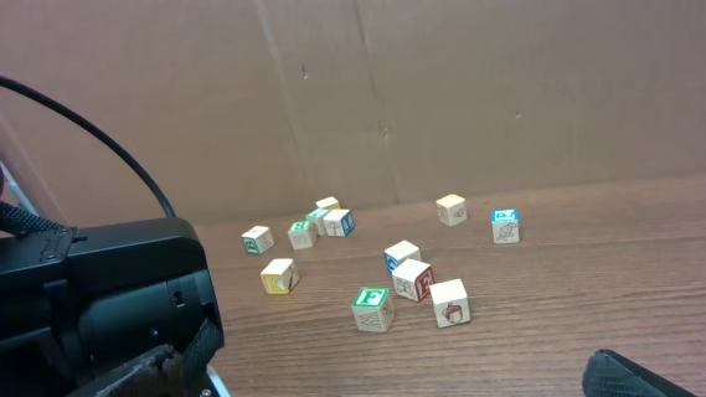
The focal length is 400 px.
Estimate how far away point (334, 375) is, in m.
0.35
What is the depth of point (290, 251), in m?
0.58
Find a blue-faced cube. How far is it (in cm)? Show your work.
Location: (503, 216)
Edge pixels: (505, 209), (505, 242)
Span in the image = 242 - 209 = 33 px
Physical span ≈ 4.0 cm
Depth = focal length * physical span / span in the image = 400 * 4.0 / 33 = 48.5 cm
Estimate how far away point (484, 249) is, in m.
0.48
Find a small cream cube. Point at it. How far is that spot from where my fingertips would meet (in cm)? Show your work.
Where the fingertips would meet: at (392, 369), depth ≈ 9.5 cm
Small cream cube: at (451, 205), depth ≈ 54.1 cm
Forward = object depth - fingertip depth = 54.1 - 9.5 = 44.6 cm
Right of the fingertips ≈ 7.7 cm
Down from the fingertips ≈ -5.7 cm
Distance = sqrt(forward^2 + right^2 + down^2) = sqrt(44.6^2 + 7.7^2 + (-5.7)^2) = 45.6 cm
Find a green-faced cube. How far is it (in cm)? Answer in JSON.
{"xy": [257, 237], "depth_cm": 58.2}
